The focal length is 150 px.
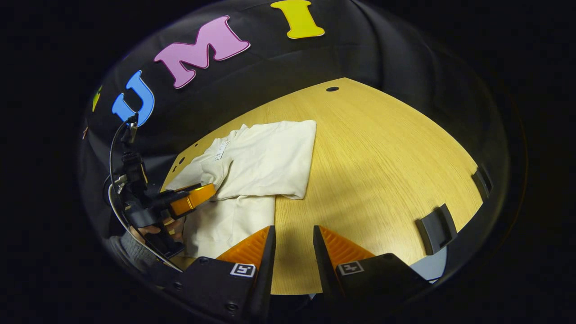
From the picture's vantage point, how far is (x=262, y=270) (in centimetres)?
7.1

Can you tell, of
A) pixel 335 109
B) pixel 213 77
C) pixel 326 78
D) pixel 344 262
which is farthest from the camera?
pixel 326 78

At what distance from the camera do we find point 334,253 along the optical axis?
8.7 cm

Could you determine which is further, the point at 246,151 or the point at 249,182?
the point at 246,151

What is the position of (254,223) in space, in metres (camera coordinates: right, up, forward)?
(-0.055, -0.108, 0.214)

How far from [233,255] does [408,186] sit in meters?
0.235

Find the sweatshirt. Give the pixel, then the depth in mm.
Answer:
(265, 157), 312 mm

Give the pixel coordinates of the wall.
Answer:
[327,63]

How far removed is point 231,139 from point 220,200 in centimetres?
30.8

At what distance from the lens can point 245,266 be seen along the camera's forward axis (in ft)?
0.223

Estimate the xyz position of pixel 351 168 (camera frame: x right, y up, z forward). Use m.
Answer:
(0.106, -0.005, 0.228)

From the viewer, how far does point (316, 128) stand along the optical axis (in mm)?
334

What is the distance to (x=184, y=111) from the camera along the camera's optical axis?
1.725ft

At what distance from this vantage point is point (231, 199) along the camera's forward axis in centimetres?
29.0

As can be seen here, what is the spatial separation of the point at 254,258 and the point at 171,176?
841 millimetres

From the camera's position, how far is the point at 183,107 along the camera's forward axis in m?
0.503

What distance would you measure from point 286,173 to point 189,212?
0.649 ft

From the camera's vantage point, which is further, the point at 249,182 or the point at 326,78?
the point at 326,78

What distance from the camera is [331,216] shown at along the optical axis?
189 mm
